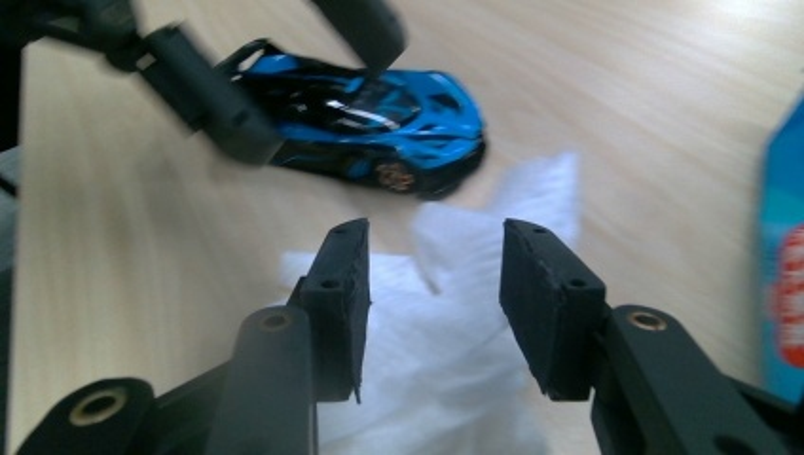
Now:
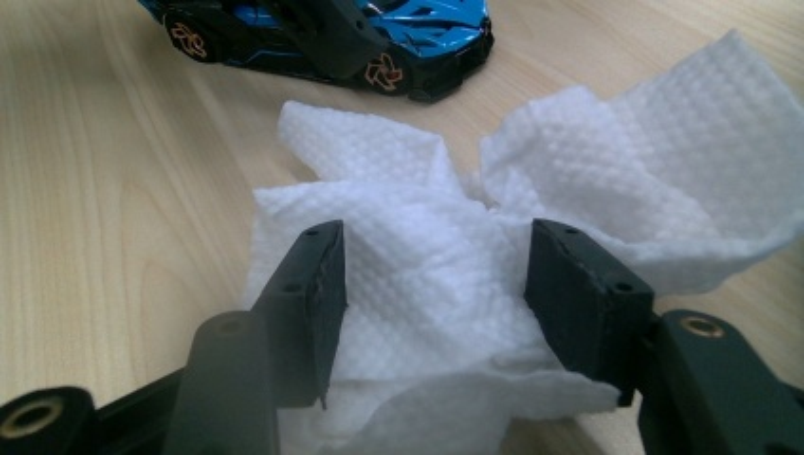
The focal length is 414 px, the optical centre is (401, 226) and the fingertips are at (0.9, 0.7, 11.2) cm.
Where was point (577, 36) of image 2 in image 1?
[558, 141]
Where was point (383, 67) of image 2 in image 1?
[397, 172]
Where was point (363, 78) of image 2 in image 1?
[379, 181]
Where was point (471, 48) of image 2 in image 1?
[467, 157]
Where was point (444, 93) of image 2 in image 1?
[446, 193]
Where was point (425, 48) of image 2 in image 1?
[431, 160]
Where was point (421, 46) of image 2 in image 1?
[427, 159]
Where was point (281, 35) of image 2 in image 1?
[312, 145]
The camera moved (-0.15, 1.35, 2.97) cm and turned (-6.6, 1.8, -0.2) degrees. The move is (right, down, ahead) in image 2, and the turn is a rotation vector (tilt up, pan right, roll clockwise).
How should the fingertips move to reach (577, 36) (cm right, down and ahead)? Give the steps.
Same point in image 1: (558, 141)
Lens distortion: small
Without the rotation = (558, 141) rotated by (6.6, -1.8, 0.2) degrees = (548, 92)
Parallax in y = 92 - 36 = 56 px
Pixels from centre = 92 - 226 = -134 px
Depth = (focal length × move down - pixels from centre × move ahead) / parallax = (414 × 1.35 - (-134) × 2.97) / 56 = (558.9 - (-397.98)) / 56 = 956.88 / 56 = 17.1 cm
Right of the camera = (x - centre x) × depth / focal length = (577 - 401) × 17.1 / 414 = 7.3 cm
Down from the camera = (y - centre y) × depth / focal length = (36 - 226) × 17.1 / 414 = -7.8 cm
From the fingertips = (right, down, depth) - fingertips = (7.3, -7.8, 17.1) - (0.9, 0.7, 11.2) = (6.4, -8.5, 5.9) cm
Would closing now pinch that exact spot? no
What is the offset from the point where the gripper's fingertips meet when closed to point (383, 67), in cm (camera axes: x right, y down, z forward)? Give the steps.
Same point in image 1: (397, 172)
Lens distortion: small
Without the rotation = (397, 172) rotated by (6.6, -1.8, 0.2) degrees = (384, 122)
Parallax in y = 122 - 67 = 55 px
Pixels from centre = 122 - 226 = -104 px
Depth = (focal length × move down - pixels from centre × move ahead) / parallax = (414 × 1.35 - (-104) × 2.97) / 55 = (558.9 - (-308.88)) / 55 = 867.78 / 55 = 15.8 cm
Right of the camera = (x - centre x) × depth / focal length = (383 - 401) × 15.8 / 414 = -0.7 cm
Down from the camera = (y - centre y) × depth / focal length = (67 - 226) × 15.8 / 414 = -6.1 cm
From the fingertips = (right, down, depth) - fingertips = (-0.7, -6.1, 15.8) - (0.9, 0.7, 11.2) = (-1.6, -6.8, 4.6) cm
Would closing now pinch that exact spot? no
